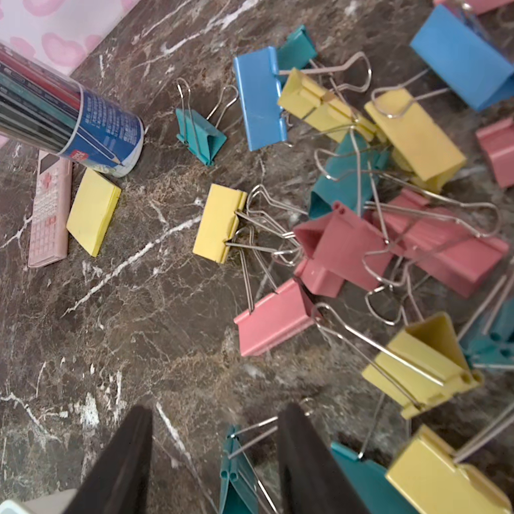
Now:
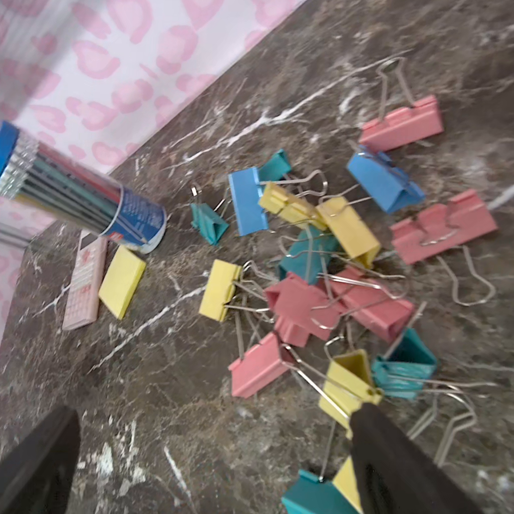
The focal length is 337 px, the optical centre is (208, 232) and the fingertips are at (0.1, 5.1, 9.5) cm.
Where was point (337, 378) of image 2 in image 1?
[405, 352]
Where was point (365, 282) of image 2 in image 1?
[433, 213]
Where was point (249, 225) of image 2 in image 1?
[260, 135]
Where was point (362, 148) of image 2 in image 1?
[442, 11]
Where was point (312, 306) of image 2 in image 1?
[366, 251]
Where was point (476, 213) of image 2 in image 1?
out of view
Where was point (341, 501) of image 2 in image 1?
[396, 496]
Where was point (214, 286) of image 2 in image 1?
[211, 218]
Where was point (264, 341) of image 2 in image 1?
[281, 290]
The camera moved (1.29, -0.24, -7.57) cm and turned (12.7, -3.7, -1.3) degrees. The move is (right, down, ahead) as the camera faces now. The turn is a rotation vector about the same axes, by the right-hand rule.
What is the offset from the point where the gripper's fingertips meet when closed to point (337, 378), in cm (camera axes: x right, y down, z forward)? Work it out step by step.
In image 1: (405, 352)
Lens distortion: small
Without the rotation = (405, 352) rotated by (-12.7, 3.7, 1.3) degrees = (457, 459)
Shift in x = 457 - 337 = 120 px
Pixels from centre = 457 - 208 = 249 px
Depth = (focal length · move right - pixels from centre · move ahead) / shift = (337 · 1.29 - 249 · (-7.57)) / 120 = (434.73 - (-1884.93)) / 120 = 2319.66 / 120 = 19.3 cm
Right of the camera ≈ 7.4 cm
Down from the camera ≈ 7.8 cm
Offset = (right, down, depth) - fingertips = (7.4, 7.8, 19.3) - (0.1, 5.1, 9.5) = (7.3, 2.7, 9.8) cm
Is that point where the fingertips would close? no
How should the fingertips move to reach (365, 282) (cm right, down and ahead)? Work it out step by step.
In image 1: (433, 213)
Lens distortion: small
Without the rotation = (433, 213) rotated by (-12.7, 3.7, 1.3) degrees = (469, 295)
Shift in x = 469 - 365 = 104 px
Pixels from centre = 469 - 208 = 261 px
Depth = (focal length · move right - pixels from centre · move ahead) / shift = (337 · 1.29 - 261 · (-7.57)) / 104 = (434.73 - (-1975.77)) / 104 = 2410.5 / 104 = 23.2 cm
Right of the camera ≈ 10.9 cm
Down from the camera ≈ 3.2 cm
Offset = (right, down, depth) - fingertips = (10.9, 3.2, 23.2) - (0.1, 5.1, 9.5) = (10.8, -1.9, 13.7) cm
Is that point where the fingertips would close? no
